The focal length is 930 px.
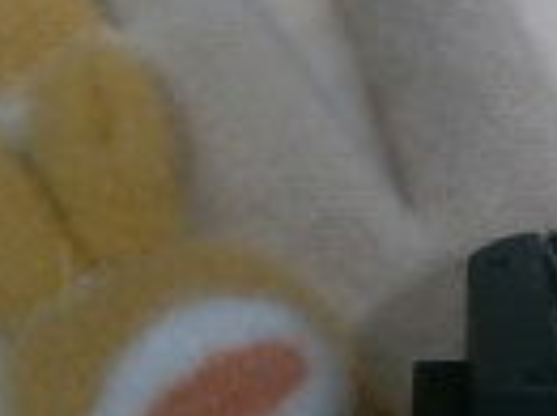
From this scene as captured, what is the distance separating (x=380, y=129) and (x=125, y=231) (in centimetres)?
3.0

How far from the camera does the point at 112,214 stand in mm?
102

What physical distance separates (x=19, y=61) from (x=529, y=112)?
5.9cm

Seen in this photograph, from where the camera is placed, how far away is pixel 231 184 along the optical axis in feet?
0.339

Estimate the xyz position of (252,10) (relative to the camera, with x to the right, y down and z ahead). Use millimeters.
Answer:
(-3, -26, 126)

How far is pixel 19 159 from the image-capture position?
10.7cm

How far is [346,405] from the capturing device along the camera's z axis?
91 millimetres

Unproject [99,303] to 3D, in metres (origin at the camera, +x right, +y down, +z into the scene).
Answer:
(-0.017, 0.010, 0.097)

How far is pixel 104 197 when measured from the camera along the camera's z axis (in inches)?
4.05

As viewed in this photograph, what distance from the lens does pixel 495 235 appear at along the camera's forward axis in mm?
97

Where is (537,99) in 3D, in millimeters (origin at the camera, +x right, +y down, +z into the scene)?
(33, -14, 115)

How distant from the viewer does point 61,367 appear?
95 mm

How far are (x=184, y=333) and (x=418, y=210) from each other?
0.028 metres

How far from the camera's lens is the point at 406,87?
108 millimetres

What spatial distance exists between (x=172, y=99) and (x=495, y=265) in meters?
0.041

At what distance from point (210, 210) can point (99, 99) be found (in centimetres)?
1.7

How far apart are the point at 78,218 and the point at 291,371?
29mm

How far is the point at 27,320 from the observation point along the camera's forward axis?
100 millimetres
